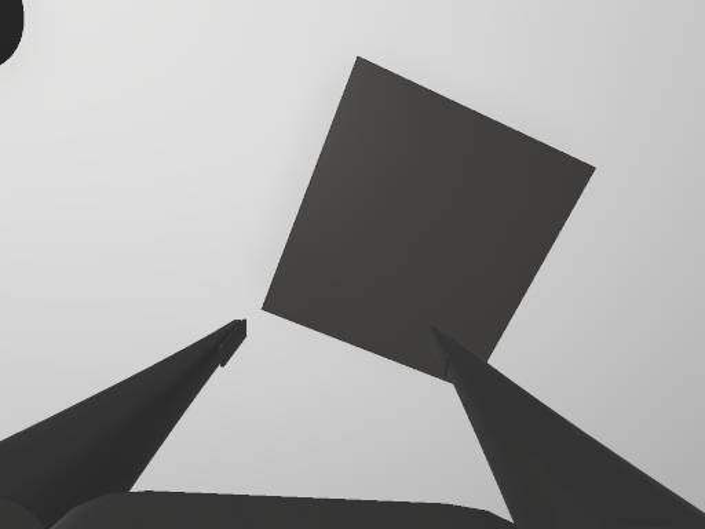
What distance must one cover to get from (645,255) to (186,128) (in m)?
0.395

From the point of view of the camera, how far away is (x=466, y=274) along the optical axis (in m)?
0.239

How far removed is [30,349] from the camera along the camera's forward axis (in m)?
0.304

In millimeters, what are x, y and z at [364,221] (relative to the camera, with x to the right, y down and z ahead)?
(8, -30, 230)

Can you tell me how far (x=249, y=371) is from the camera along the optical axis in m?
0.309

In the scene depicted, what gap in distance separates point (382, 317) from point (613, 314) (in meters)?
0.217

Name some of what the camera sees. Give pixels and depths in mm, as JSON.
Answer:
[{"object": "box", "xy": [420, 222], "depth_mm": 230}]

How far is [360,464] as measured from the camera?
0.332 meters

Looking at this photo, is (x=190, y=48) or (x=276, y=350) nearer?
(x=190, y=48)

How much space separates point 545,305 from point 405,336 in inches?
5.52

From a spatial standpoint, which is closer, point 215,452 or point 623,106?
point 623,106

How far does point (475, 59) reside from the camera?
25.0 cm

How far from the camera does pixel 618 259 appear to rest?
284mm

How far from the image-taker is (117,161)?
10.53 inches

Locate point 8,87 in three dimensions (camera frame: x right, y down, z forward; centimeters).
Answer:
(-26.5, -13.7, 25.5)

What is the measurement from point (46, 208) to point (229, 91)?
18.3 cm

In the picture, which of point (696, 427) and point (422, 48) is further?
point (696, 427)

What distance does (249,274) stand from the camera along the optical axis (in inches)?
11.34
